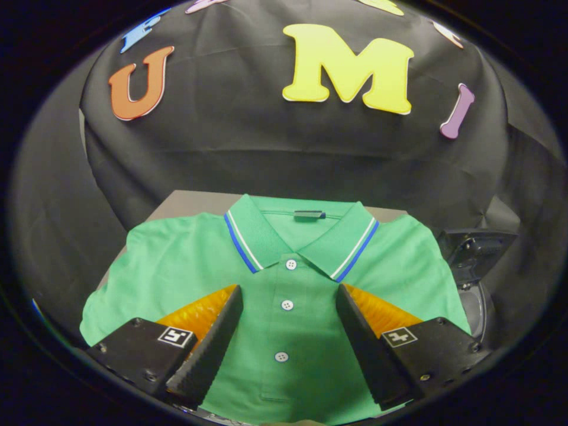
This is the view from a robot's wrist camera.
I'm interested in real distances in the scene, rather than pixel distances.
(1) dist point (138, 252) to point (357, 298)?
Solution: 22.8 cm
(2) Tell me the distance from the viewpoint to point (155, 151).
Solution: 51.7 cm
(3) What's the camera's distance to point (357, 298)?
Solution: 11.7 cm
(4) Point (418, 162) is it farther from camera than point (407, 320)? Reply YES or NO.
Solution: YES
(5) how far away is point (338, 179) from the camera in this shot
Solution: 62.1 cm
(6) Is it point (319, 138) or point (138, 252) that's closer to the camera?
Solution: point (138, 252)
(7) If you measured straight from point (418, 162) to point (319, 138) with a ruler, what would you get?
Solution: 39.8 cm
